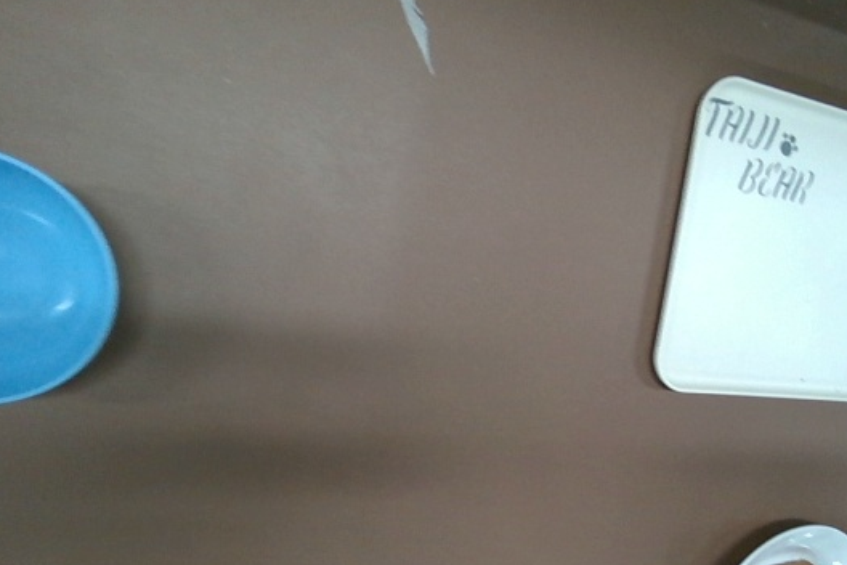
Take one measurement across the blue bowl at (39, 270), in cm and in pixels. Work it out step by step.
Physical size ~ 12.0 cm
Edge pixels: (40, 172), (40, 392)
Apparent size = 392 - 172 = 220 px
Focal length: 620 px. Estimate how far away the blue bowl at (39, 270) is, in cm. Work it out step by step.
Distance from the camera = focal length * physical size / apparent size = 620 * 12.0 / 220 = 33.8 cm
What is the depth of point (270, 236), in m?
0.413
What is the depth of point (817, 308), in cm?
59.5
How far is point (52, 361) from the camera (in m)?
0.359
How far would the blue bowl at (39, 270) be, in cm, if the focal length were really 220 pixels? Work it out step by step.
Distance from the camera = focal length * physical size / apparent size = 220 * 12.0 / 220 = 12.0 cm
